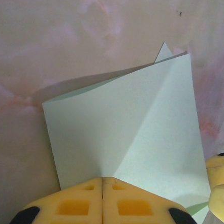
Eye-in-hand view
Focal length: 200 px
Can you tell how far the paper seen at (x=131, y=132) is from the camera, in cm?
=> Approximately 10.1 cm.
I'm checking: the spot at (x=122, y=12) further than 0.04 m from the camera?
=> Yes.
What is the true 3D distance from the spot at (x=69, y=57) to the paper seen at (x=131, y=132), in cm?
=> Approximately 4.9 cm.
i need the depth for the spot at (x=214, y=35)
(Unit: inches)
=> Approximately 5.7 in.
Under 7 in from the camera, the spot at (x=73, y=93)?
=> Yes.
